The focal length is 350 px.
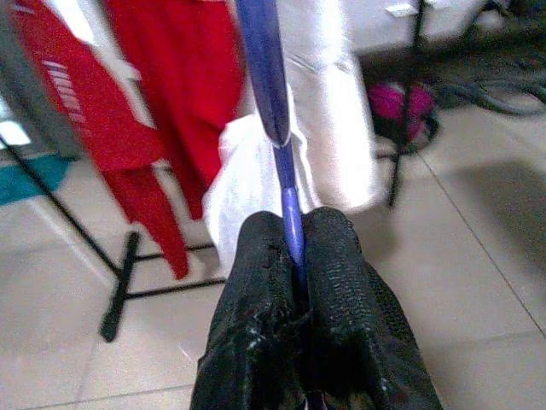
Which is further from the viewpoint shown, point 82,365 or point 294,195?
point 82,365

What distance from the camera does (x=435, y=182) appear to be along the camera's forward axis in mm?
1074

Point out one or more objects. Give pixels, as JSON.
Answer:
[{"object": "purple hanger", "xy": [271, 102]}]

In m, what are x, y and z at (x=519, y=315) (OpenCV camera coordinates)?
(0.570, 0.268, 0.776)

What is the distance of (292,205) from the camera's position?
0.083m

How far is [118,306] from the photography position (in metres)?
0.931

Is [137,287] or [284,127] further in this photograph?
[137,287]

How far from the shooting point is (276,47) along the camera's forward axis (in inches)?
2.90

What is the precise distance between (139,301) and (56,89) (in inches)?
24.79

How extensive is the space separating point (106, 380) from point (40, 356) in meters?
0.209

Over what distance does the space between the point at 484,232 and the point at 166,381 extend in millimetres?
902

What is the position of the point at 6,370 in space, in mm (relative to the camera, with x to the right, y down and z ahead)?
(-677, 437, 869)

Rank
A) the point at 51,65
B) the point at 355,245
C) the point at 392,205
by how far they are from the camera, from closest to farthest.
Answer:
the point at 355,245 < the point at 51,65 < the point at 392,205

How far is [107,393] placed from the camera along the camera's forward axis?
2.631 feet

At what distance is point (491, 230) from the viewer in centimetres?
92.3

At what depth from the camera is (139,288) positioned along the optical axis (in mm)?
975

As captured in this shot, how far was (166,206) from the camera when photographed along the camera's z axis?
0.735 meters

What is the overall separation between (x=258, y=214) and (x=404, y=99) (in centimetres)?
83.2
